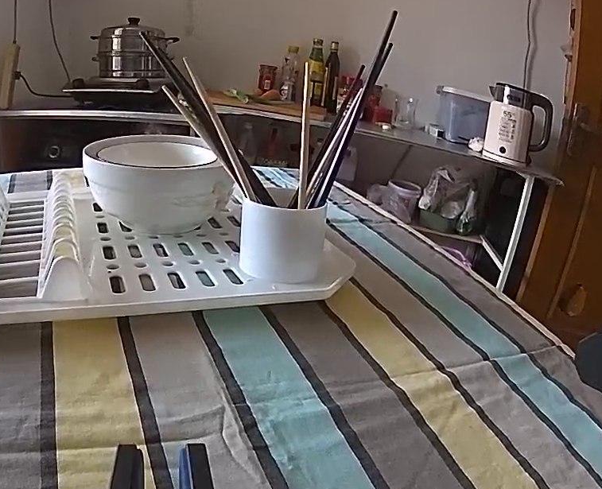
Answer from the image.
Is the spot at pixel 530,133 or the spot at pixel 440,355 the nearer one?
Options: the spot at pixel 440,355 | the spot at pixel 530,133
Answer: the spot at pixel 440,355
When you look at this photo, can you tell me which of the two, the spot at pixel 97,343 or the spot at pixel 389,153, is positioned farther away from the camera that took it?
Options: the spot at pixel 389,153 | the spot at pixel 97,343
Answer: the spot at pixel 389,153
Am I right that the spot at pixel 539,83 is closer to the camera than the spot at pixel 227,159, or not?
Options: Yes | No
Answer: No
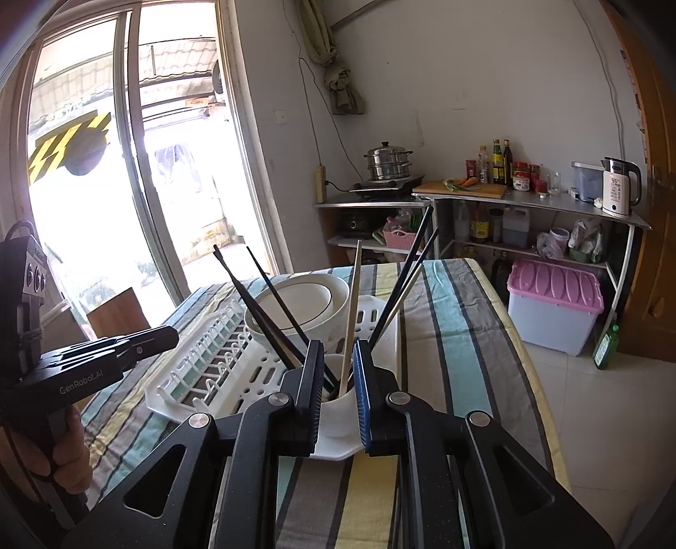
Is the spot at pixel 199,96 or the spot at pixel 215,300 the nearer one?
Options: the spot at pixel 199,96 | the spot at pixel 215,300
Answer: the spot at pixel 215,300
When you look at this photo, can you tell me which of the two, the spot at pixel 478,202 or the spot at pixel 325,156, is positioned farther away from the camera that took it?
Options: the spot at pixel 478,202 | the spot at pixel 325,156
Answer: the spot at pixel 325,156
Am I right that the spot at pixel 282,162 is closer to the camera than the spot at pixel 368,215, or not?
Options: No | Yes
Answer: Yes
